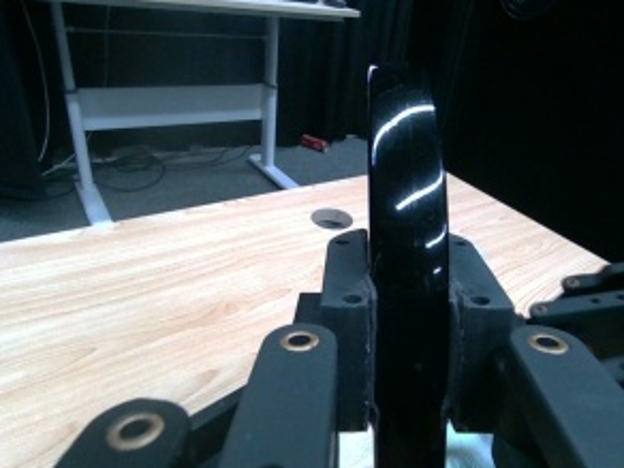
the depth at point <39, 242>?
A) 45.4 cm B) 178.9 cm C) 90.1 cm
A) 45.4 cm
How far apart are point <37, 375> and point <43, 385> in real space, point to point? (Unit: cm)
1.2 cm
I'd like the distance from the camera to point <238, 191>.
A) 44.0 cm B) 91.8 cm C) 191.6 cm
C) 191.6 cm
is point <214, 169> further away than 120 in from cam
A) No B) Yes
A) No
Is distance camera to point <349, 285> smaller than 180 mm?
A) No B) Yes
B) Yes
